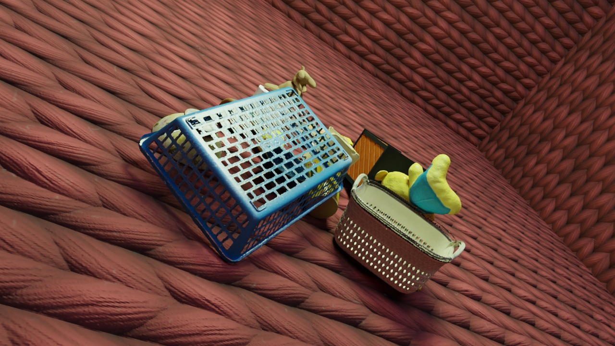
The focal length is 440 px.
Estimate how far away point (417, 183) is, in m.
0.987
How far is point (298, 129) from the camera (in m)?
1.228
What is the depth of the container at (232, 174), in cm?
79.5
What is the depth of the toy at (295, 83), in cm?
124.2
